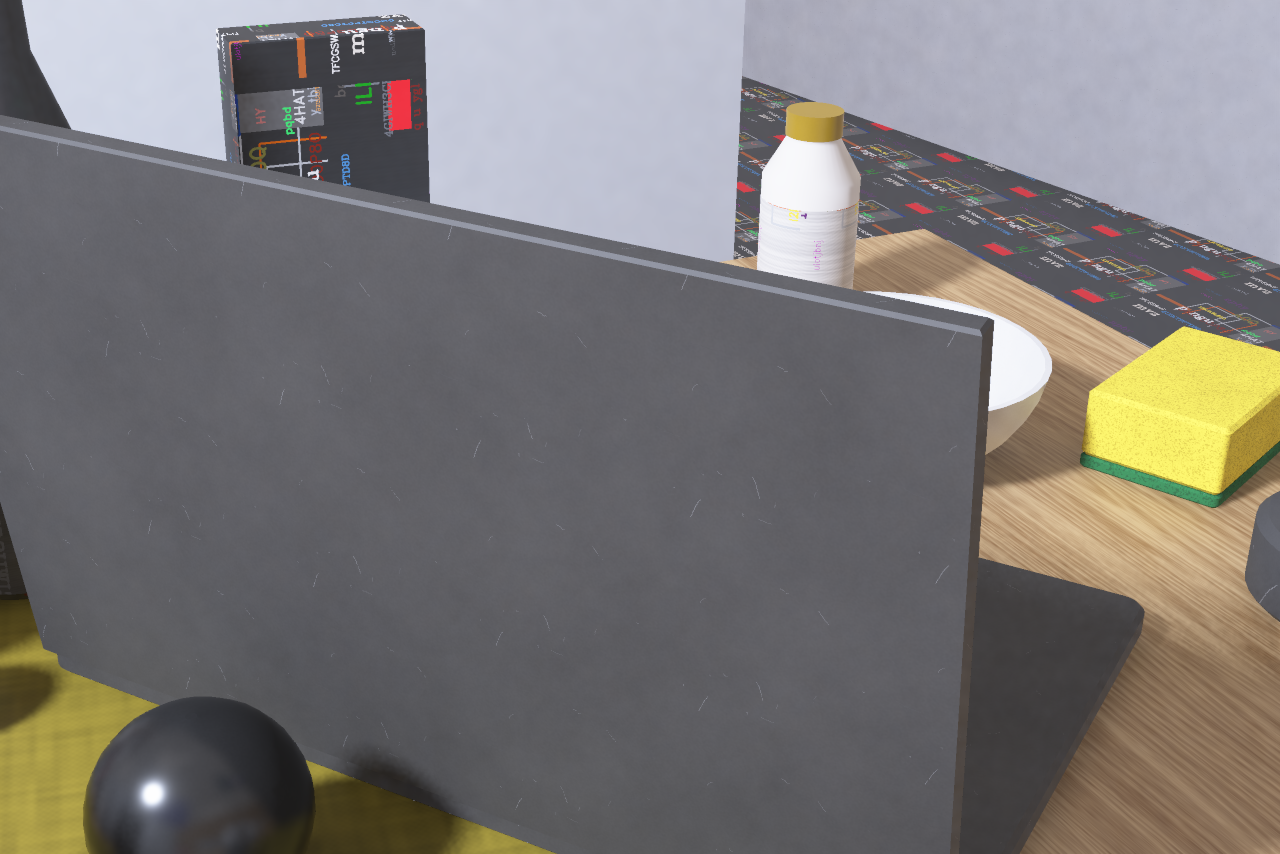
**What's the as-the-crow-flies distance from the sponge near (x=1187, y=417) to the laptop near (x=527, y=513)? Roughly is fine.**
40 centimeters.

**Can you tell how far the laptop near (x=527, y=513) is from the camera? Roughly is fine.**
50 centimeters.

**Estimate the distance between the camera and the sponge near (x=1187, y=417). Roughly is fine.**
79 centimeters.

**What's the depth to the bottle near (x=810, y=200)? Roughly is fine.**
94 centimeters.

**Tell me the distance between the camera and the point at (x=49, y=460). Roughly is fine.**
59 centimeters.

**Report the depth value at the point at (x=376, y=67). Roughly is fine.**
88 centimeters.

